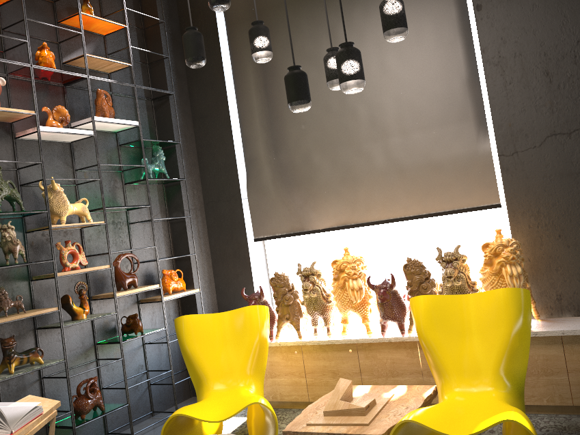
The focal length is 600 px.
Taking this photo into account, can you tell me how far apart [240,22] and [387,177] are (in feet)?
6.57

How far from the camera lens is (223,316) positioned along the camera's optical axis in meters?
4.16

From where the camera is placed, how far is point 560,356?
3.69 meters

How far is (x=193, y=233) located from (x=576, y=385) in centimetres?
333

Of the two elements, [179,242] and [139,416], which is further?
[179,242]

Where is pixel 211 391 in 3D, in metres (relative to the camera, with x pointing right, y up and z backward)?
(-0.51, -1.12, -3.95)

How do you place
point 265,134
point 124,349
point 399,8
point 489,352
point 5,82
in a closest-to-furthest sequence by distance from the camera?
point 399,8 → point 489,352 → point 5,82 → point 124,349 → point 265,134

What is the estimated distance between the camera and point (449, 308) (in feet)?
11.0

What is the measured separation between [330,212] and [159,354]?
1.91 meters

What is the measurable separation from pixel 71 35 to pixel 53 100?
61cm

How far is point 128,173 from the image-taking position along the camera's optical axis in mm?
5196

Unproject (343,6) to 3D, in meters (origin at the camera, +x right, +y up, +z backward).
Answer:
(0.45, 1.75, -4.93)

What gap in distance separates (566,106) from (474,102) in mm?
695

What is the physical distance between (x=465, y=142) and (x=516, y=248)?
1059 mm

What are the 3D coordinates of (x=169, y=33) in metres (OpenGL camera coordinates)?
(-1.13, 1.73, -5.63)

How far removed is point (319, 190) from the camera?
5.09 meters

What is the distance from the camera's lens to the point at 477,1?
418 centimetres

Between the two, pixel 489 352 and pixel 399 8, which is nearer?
pixel 399 8

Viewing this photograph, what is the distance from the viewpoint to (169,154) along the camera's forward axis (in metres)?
5.53

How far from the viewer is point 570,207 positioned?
3.97 metres

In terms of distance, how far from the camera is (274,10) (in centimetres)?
522

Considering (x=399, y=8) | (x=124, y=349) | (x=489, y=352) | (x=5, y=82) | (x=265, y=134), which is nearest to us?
(x=399, y=8)

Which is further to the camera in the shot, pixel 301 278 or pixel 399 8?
pixel 301 278
